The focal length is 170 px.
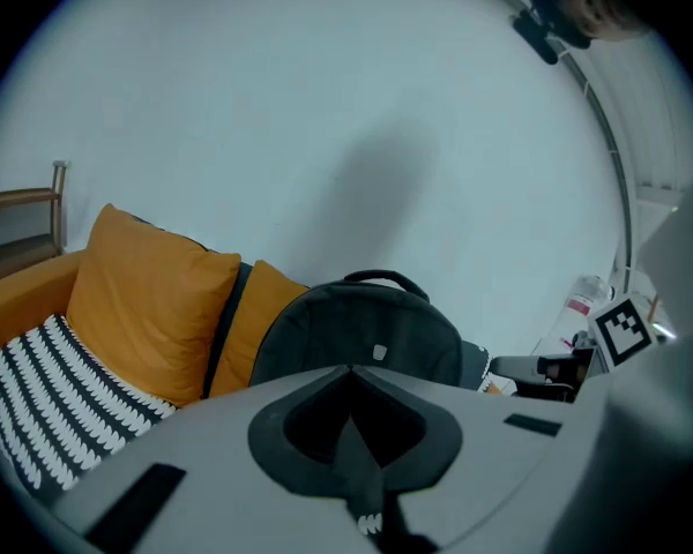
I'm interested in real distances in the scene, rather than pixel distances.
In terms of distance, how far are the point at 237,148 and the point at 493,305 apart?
99.3cm

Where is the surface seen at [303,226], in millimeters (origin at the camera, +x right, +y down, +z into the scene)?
(-108, -126, 420)

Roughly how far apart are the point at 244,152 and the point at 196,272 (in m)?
0.310

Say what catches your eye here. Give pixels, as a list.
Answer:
- backpack [362, 334]

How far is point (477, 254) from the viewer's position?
50.2 centimetres

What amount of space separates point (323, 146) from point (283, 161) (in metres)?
0.105

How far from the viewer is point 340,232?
436mm

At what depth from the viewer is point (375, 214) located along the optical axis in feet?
1.418

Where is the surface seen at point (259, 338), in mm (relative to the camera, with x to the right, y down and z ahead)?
(-170, 121, 310)

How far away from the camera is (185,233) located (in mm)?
377

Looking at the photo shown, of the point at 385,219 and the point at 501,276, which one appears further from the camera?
the point at 501,276

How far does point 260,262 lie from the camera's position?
0.351 metres

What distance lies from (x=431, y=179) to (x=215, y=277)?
0.581m

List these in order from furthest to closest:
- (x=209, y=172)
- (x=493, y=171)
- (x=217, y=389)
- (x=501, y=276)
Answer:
(x=501, y=276)
(x=493, y=171)
(x=209, y=172)
(x=217, y=389)

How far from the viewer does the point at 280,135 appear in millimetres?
344

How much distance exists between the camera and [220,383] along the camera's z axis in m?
0.297

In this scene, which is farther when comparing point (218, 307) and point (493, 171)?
point (493, 171)

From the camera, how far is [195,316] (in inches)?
10.85
